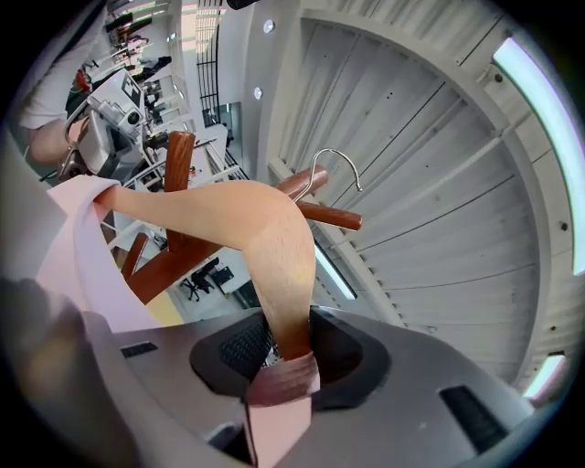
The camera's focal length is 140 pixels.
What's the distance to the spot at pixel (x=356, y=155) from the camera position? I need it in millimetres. about 1161mm
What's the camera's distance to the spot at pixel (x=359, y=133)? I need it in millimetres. about 1005mm
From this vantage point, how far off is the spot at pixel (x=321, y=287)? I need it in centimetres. about 361.7cm
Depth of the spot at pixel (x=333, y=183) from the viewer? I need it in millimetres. about 1573mm
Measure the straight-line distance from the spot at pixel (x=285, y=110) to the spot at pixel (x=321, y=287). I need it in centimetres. about 382.9cm
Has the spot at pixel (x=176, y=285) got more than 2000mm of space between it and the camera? yep
